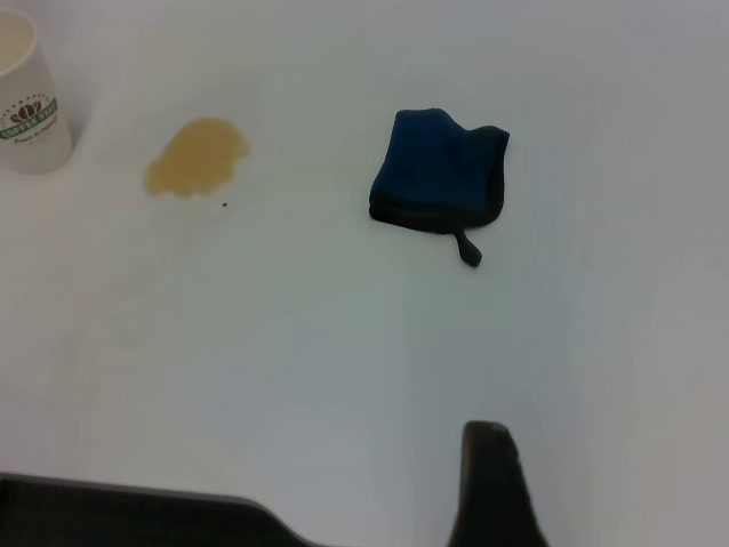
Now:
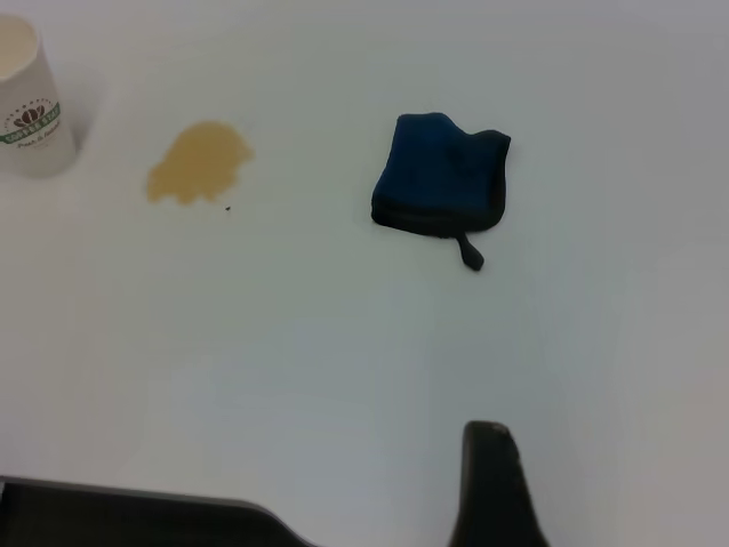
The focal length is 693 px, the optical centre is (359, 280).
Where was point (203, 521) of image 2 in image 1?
[201, 517]
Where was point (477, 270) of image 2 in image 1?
[474, 266]
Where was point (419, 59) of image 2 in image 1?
[418, 55]
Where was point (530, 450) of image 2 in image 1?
[528, 446]
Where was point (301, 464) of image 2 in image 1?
[298, 460]
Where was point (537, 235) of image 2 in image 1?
[535, 231]
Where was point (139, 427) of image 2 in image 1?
[137, 423]
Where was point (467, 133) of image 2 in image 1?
[466, 129]
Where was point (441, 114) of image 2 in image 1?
[440, 110]
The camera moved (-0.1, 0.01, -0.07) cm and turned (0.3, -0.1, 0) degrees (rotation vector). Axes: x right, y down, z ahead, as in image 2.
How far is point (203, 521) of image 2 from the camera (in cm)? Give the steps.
In image 1: (201, 517)
Lens distortion: small
With the camera's turn undone = (201, 517) rotated by (-0.3, 0.1, 0) degrees = (202, 521)
Disparity in x = 202 - 203 = -1 px, too small to triangulate
Depth by eye ≈ 45.6 cm
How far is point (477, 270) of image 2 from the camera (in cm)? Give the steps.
In image 1: (474, 266)
Lens distortion: small
With the camera's turn undone = (474, 266) rotated by (-0.3, 0.1, 0) degrees = (475, 270)
Disparity in x = 475 - 477 = -2 px, too small to triangulate
Depth by eye ≈ 55.4 cm
